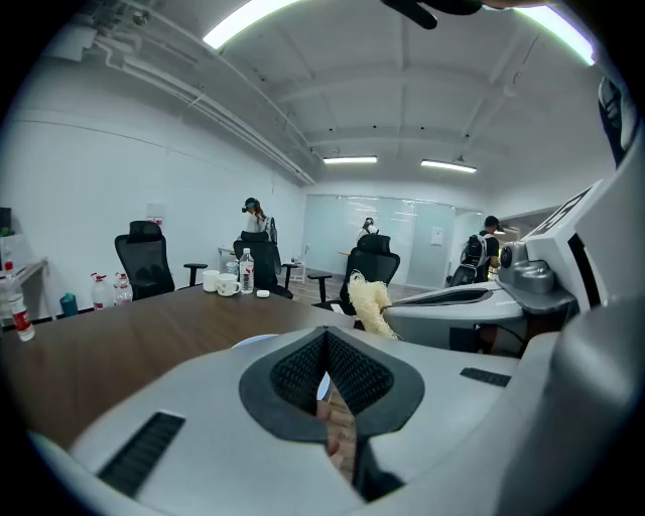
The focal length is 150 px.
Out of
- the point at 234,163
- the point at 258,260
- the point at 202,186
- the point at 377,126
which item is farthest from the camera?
the point at 377,126

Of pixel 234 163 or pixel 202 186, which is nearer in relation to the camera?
pixel 202 186

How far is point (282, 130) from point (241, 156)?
1.311 meters

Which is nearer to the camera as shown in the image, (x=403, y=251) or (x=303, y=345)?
(x=303, y=345)

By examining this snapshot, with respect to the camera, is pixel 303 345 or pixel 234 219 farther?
pixel 234 219

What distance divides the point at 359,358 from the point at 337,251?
198.66 inches

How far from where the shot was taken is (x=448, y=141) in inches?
111.89

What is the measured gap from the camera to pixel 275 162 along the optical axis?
3949mm

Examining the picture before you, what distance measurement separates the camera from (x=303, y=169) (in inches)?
189.86

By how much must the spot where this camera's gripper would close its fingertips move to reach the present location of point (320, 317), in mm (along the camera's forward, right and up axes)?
(514, -23, -219)

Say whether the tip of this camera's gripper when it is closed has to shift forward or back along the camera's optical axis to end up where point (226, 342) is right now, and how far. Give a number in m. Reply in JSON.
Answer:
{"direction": "forward", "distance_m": 0.270}

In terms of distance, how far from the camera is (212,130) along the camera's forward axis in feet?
6.582

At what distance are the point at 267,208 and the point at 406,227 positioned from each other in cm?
429.7

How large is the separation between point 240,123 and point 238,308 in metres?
3.213

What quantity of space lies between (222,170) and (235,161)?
17.15 inches

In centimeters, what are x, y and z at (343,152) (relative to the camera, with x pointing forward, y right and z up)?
(463.5, 63.9, 351.0)

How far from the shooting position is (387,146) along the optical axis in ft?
13.033

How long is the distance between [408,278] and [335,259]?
2.533 metres

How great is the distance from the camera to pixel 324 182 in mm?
5376

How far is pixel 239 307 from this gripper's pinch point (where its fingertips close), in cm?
64.2

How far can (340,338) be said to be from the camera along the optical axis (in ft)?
0.285

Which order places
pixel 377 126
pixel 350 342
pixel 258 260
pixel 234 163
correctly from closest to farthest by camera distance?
pixel 350 342, pixel 258 260, pixel 234 163, pixel 377 126

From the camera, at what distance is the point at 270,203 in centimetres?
399.1

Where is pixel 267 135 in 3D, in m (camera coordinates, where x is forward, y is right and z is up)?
(2.941, -1.351, 2.832)

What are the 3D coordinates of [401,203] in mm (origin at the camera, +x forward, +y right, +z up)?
(4629, 2577, 1729)

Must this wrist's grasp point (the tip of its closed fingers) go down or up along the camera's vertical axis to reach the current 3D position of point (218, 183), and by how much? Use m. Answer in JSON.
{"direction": "up", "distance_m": 1.431}

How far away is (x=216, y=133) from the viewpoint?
210.8 cm
